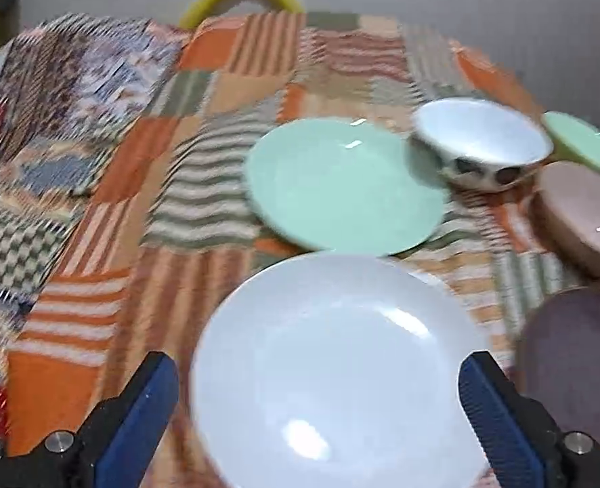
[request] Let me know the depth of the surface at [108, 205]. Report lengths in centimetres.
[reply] 42.8 cm
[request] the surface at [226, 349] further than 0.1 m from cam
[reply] Yes
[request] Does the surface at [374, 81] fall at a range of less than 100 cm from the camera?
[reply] Yes
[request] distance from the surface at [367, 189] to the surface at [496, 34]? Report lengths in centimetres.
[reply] 164.0 cm
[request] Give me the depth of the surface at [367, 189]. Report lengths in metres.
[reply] 0.382 m
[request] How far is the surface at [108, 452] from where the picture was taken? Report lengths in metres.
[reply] 0.067 m
